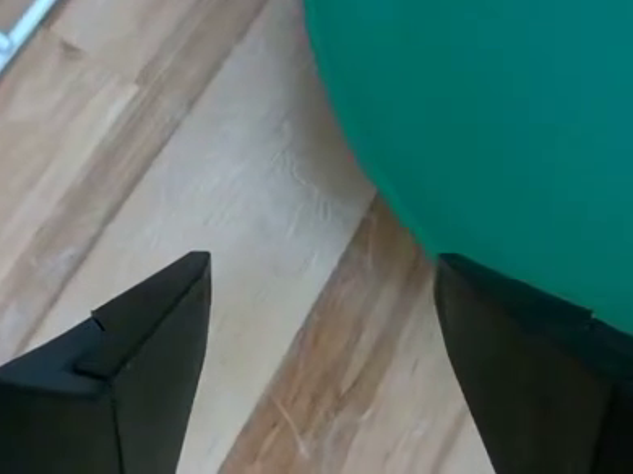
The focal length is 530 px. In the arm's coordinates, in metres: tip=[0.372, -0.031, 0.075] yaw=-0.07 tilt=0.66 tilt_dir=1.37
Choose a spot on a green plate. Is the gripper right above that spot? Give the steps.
Green plate: at (549, 26)
Where the gripper would land: (286, 306)
Offset right in the image: about 0.093 m
Offset up in the image: about 0.098 m
Image right, in the arm's axes = (cos(yaw), sin(yaw)) = (cos(-0.07), sin(-0.07)) = (0.998, -0.070)
Image up, in the arm's axes = (-sin(yaw), cos(yaw)) = (0.070, 0.998)
Move = offset right * image right + offset up * image up = 0.093 * (0.998, -0.070) + 0.098 * (0.070, 0.998) = (0.100, 0.091) m
Target = tip + move = (0.372, -0.031) + (0.100, 0.091) = (0.472, 0.060) m
Length of the move = sqrt(0.100^2 + 0.091^2) = 0.135 m
Lined up (within 0.02 m)? 0.135 >= 0.02, so no
